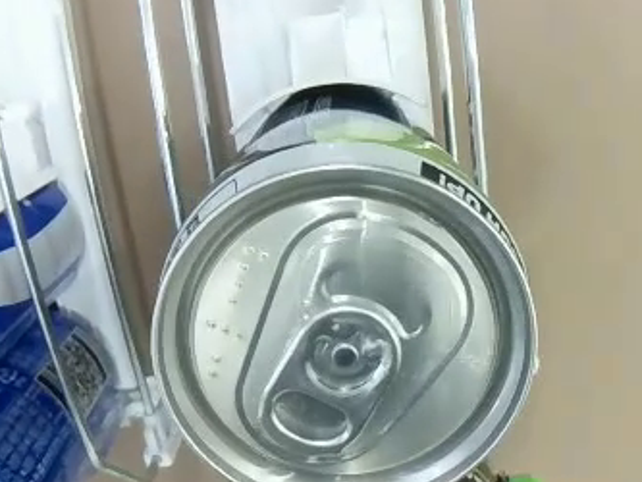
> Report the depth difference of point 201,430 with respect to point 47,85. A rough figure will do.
roughly -12 centimeters
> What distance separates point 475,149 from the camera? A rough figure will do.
roughly 23 centimeters
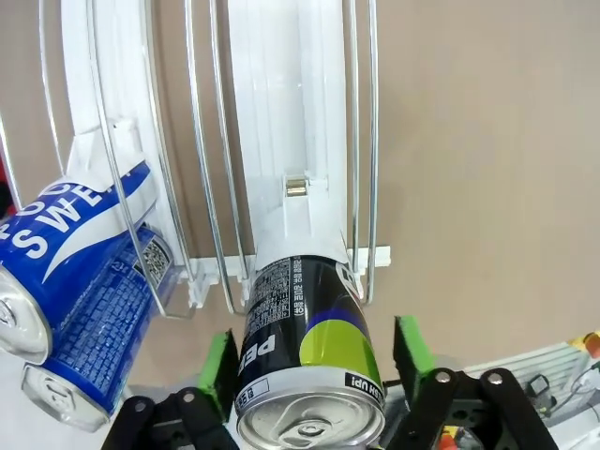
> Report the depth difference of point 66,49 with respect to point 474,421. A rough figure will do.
roughly 6 centimeters
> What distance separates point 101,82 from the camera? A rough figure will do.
roughly 17 centimeters
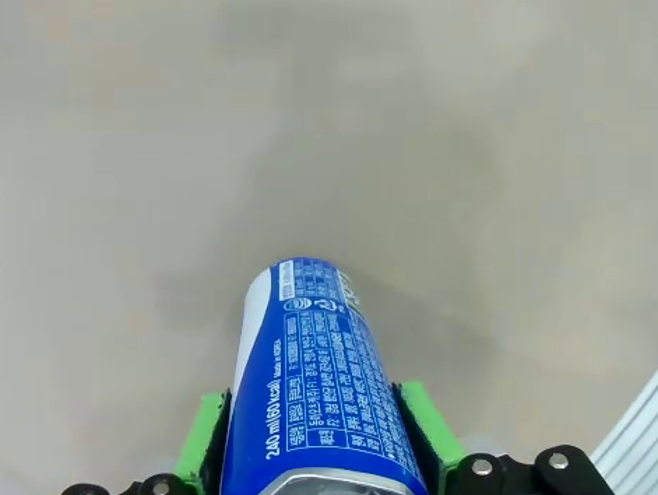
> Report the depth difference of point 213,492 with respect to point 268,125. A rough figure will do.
roughly -10 centimeters
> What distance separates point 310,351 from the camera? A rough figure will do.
roughly 14 centimeters
